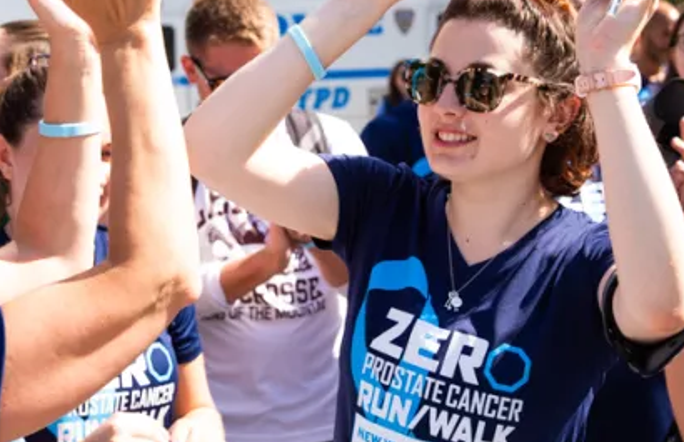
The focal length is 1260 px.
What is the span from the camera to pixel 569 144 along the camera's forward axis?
2430 millimetres

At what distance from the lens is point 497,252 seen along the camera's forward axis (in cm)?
233

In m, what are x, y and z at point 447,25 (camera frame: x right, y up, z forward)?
(0.20, 0.37, 2.39)

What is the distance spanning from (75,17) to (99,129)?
0.64 ft

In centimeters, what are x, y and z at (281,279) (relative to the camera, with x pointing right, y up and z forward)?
(-19, -18, 393)

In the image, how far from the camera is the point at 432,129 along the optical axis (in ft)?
7.69

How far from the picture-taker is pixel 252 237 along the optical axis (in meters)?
3.99

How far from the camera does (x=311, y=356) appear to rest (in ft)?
13.1

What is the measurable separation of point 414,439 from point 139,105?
894mm

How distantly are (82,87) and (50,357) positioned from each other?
1.81ft

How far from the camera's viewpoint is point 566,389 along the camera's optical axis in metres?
2.24

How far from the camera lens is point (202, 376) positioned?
307 centimetres

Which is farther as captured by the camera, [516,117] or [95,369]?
[516,117]

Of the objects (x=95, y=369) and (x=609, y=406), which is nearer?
(x=95, y=369)

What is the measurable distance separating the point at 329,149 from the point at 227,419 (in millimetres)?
892

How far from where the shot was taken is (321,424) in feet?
13.0

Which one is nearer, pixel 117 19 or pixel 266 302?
pixel 117 19

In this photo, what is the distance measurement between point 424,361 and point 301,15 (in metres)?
12.6

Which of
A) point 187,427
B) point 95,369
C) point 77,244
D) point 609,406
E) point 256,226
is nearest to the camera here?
point 95,369

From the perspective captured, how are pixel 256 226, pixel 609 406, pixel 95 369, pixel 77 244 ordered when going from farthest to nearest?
pixel 256 226
pixel 609 406
pixel 77 244
pixel 95 369

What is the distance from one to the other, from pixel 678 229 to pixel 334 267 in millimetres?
1779

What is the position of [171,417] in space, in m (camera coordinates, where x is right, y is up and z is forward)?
(-0.40, -0.46, 3.00)

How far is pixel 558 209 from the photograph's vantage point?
8.11ft
